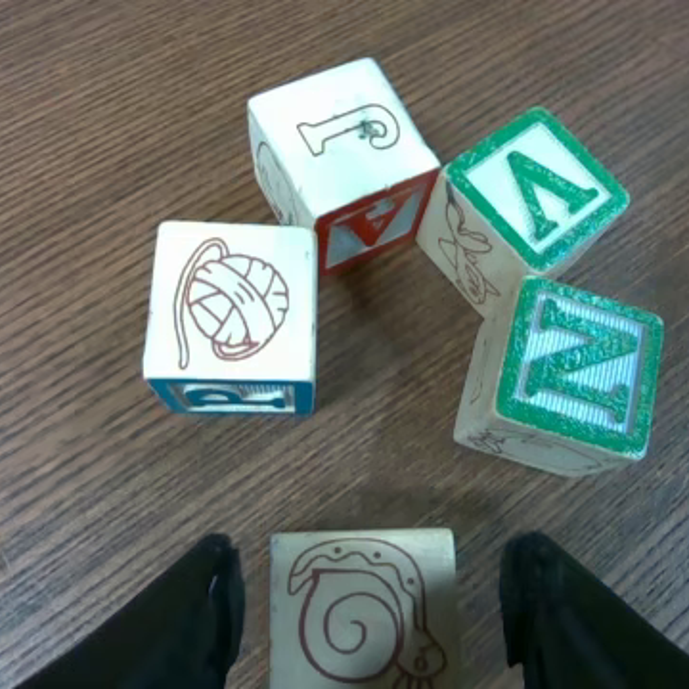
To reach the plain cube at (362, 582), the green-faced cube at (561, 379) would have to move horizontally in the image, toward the left.
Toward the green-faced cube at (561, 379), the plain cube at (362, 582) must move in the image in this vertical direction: up.
